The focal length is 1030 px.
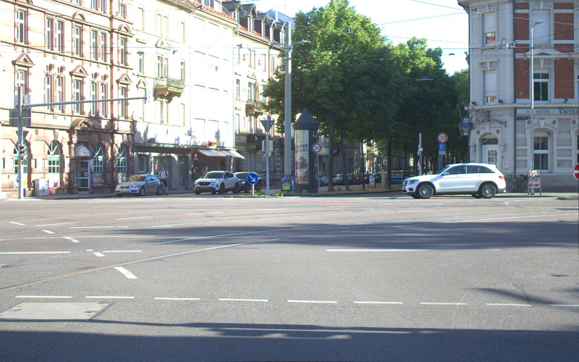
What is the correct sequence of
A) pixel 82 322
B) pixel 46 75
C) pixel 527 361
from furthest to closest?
1. pixel 46 75
2. pixel 82 322
3. pixel 527 361

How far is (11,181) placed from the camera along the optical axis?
5935 centimetres

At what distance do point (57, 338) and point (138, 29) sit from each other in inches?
2703

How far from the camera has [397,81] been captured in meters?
69.5

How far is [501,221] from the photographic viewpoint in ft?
79.9

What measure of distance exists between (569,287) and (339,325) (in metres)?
4.30

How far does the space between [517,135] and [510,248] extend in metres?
41.0

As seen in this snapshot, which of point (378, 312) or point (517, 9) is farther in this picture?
point (517, 9)

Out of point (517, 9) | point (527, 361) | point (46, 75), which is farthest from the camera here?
point (46, 75)

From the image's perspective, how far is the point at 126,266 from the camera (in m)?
14.2

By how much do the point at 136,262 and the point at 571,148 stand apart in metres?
46.5

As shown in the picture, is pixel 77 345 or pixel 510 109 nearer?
pixel 77 345

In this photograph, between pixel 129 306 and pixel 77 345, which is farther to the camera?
pixel 129 306

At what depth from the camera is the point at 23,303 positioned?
34.2 feet

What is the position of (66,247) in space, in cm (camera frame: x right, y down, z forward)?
(-367, 116, 1714)

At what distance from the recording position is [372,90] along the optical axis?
6893 centimetres

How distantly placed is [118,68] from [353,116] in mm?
17147

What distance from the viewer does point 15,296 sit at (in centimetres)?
1096

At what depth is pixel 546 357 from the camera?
26.7ft

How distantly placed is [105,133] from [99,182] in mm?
3781

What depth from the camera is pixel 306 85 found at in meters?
68.7

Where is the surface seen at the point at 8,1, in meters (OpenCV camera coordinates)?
(-15.93, -9.98, 59.06)

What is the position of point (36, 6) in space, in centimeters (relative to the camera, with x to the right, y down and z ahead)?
(-1507, -1023, 6216)
